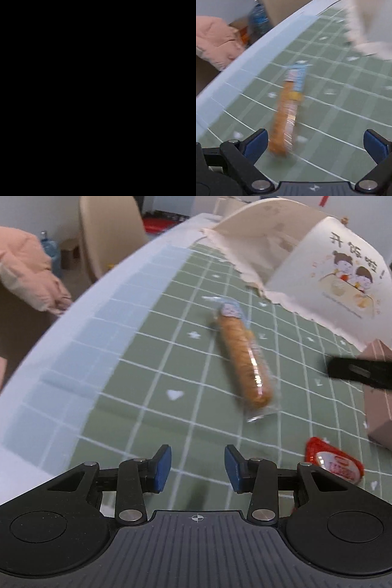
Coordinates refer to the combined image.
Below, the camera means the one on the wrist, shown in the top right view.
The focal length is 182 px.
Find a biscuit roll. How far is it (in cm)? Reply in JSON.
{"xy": [286, 116], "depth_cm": 25.5}
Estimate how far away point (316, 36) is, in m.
0.447
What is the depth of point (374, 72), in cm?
32.8
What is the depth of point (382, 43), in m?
0.367
